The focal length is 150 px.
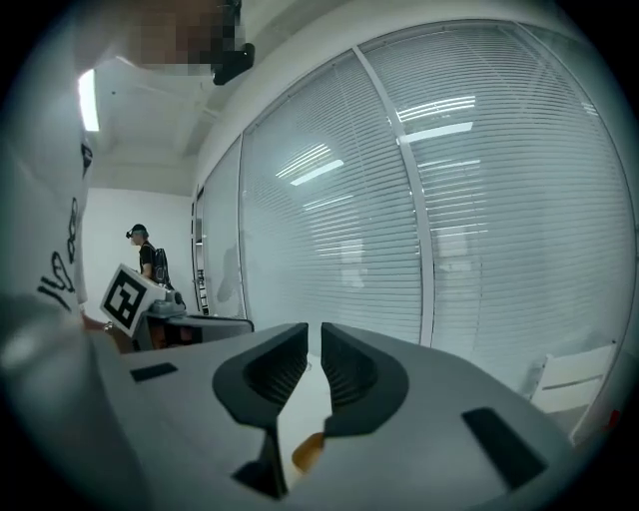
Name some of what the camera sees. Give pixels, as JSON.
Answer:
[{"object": "container", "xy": [306, 452]}]

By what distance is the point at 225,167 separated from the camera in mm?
1262

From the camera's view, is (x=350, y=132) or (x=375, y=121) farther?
(x=350, y=132)

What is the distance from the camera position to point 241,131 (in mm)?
1077

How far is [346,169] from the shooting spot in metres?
0.537

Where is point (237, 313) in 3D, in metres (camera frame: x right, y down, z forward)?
(-0.690, 0.507, 1.110)

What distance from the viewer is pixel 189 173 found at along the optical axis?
2.239 meters

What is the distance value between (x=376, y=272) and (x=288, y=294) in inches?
18.03

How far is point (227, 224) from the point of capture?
117.5 centimetres

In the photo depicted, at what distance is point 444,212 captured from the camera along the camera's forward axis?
0.359 m

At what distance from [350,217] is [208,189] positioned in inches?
78.90

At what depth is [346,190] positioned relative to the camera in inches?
21.38

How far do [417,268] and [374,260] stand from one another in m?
0.141

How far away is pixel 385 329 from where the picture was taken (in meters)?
0.471

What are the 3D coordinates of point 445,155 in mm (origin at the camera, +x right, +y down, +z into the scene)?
(386, -301, 335)

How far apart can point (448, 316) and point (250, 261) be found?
1050mm

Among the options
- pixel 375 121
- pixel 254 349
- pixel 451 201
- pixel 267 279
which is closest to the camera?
pixel 254 349
